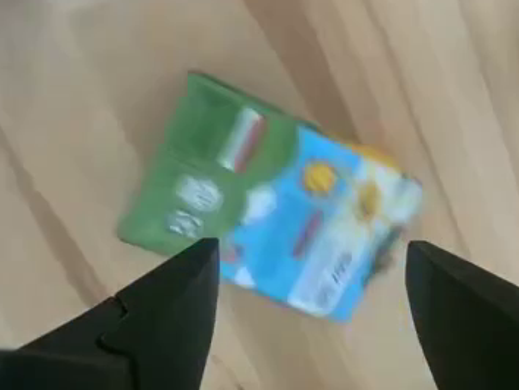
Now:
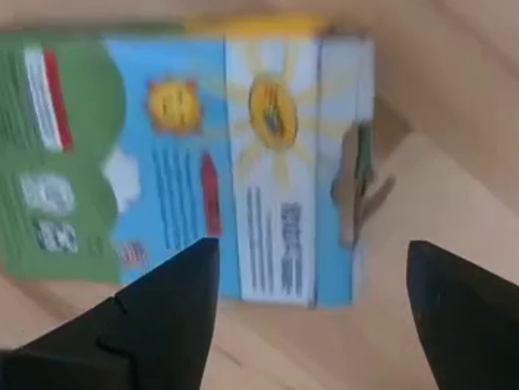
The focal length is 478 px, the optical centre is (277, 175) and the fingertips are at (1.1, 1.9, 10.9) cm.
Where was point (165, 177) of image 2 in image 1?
[288, 213]
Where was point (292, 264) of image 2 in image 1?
[330, 291]
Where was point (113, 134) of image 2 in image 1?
[271, 176]
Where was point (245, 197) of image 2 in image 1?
[326, 241]
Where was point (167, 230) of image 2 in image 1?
[267, 246]
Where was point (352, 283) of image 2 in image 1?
[353, 312]
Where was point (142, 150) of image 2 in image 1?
[284, 192]
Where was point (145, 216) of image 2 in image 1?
[259, 232]
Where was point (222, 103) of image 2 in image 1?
[345, 186]
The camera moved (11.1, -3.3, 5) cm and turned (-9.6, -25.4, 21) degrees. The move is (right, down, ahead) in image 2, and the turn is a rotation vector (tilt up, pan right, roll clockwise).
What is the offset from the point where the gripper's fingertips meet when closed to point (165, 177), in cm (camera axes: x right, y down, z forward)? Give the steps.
Same point in image 1: (288, 213)
Lens distortion: small
With the camera's turn undone = (288, 213) rotated by (9.6, 25.4, -21) degrees = (513, 83)
Parallax in x = 513 - 165 = 348 px
Pixels from centre = 513 - 277 = 236 px
Depth = (focal length · move right - pixels from centre · move ahead) / parallax = (478 · 11.1 - 236 · 5) / 348 = (5305.8 - 1180) / 348 = 4125.8 / 348 = 11.9 cm
Right of the camera = (x - centre x) · depth / focal length = (165 - 277) · 11.9 / 478 = -2.8 cm
Down from the camera = (y - centre y) · depth / focal length = (177 - 175) · 11.9 / 478 = 0.0 cm
Offset = (right, down, depth) - fingertips = (-2.8, 0.0, 11.9) - (1.1, 1.9, 10.9) = (-3.9, -1.9, 1.0) cm
Between the fingers? no
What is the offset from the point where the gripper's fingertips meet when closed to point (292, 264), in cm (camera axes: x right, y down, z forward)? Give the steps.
Same point in image 1: (330, 291)
Lens distortion: small
With the camera's turn undone = (330, 291) rotated by (9.6, 25.4, -21) degrees = (595, 149)
Parallax in x = 595 - 292 = 303 px
Pixels from centre = 595 - 277 = 318 px
Depth = (focal length · move right - pixels from centre · move ahead) / parallax = (478 · 11.1 - 318 · 5) / 303 = (5305.8 - 1590) / 303 = 3715.8 / 303 = 12.3 cm
Right of the camera = (x - centre x) · depth / focal length = (292 - 277) · 12.3 / 478 = 0.4 cm
Down from the camera = (y - centre y) · depth / focal length = (264 - 175) · 12.3 / 478 = 2.3 cm
Offset = (right, down, depth) - fingertips = (0.4, 2.3, 12.3) - (1.1, 1.9, 10.9) = (-0.7, 0.4, 1.4) cm
Between the fingers? maybe
